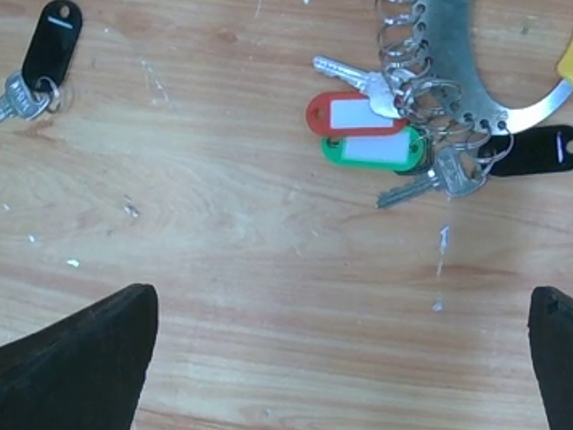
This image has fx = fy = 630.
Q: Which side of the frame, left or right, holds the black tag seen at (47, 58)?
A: left
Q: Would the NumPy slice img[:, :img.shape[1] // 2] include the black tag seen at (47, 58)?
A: yes
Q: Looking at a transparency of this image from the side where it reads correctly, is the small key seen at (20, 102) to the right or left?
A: left
